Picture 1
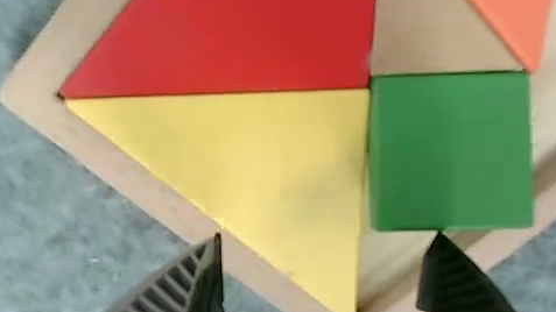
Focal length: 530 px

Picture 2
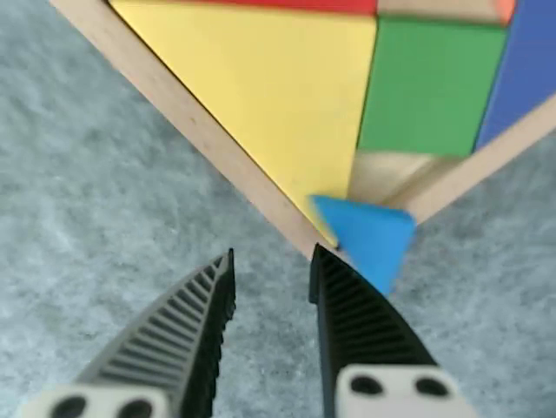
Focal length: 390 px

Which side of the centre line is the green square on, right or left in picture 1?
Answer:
right
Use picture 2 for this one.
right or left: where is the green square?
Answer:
right
